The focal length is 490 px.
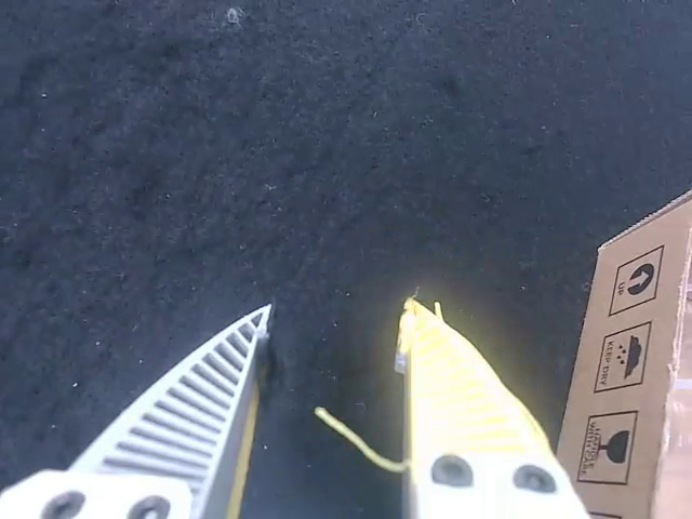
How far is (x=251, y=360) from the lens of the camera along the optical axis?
10.8 centimetres

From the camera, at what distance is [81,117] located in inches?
7.15

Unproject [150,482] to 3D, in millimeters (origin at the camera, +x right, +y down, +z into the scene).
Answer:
(-26, 33, 71)

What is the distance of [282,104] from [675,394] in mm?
167

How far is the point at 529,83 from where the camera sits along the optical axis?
23.4 centimetres

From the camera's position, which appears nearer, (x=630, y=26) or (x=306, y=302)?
(x=306, y=302)

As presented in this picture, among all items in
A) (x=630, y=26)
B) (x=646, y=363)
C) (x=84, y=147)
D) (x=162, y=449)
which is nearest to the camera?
(x=162, y=449)

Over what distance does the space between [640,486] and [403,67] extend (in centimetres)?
17.9

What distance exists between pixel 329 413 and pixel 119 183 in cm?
10.8

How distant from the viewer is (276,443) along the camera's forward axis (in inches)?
6.04

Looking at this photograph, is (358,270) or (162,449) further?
(358,270)

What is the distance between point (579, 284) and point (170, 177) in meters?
0.163

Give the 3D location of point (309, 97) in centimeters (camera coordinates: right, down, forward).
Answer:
(-1.0, -6.5, 20.5)

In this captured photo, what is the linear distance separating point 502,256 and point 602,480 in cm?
8.3

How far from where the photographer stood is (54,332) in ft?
0.500

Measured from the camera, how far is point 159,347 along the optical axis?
15.7 centimetres

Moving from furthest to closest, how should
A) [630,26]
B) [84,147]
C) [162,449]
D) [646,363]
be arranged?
[630,26] > [84,147] > [646,363] > [162,449]

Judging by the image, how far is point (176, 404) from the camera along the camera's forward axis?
92 mm

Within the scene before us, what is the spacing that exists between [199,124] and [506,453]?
157mm

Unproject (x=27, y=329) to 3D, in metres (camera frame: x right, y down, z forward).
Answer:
(-0.094, 0.023, 0.151)

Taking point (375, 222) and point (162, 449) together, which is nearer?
point (162, 449)

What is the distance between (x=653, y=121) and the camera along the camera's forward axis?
242 mm

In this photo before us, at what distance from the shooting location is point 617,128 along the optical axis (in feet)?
0.771
